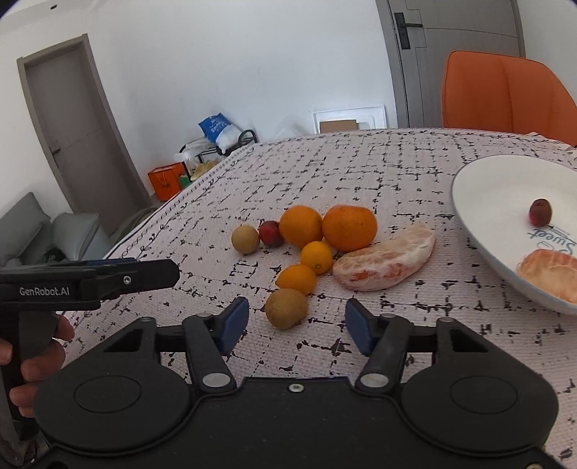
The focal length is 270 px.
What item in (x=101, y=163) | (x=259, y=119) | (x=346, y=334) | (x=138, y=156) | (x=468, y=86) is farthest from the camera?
(x=138, y=156)

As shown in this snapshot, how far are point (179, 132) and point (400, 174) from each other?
7.389 ft

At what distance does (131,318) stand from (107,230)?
8.497 feet

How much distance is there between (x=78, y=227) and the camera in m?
1.189

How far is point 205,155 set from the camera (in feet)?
6.269

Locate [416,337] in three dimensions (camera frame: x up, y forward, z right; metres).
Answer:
(-0.033, 0.080, 0.041)

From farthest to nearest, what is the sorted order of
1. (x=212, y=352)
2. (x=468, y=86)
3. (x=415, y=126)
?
1. (x=415, y=126)
2. (x=468, y=86)
3. (x=212, y=352)

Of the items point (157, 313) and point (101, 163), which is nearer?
point (157, 313)

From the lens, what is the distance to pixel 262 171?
40.2cm

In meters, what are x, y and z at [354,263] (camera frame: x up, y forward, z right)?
(-0.017, 0.181, 0.040)

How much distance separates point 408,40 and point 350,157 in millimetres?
1372

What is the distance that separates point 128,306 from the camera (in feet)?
0.717

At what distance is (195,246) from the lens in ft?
0.904

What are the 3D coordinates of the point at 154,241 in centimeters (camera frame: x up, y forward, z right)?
(-0.5, 31.1, -18.1)

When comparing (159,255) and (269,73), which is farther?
(269,73)

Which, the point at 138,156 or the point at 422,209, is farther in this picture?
the point at 138,156

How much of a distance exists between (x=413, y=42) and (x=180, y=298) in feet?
5.412

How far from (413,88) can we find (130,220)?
8.858 feet

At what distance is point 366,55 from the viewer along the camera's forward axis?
4.186ft

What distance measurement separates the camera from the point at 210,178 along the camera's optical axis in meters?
0.440

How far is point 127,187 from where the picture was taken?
233.0 cm

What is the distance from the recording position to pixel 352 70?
4.476 ft

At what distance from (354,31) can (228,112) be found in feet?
3.544
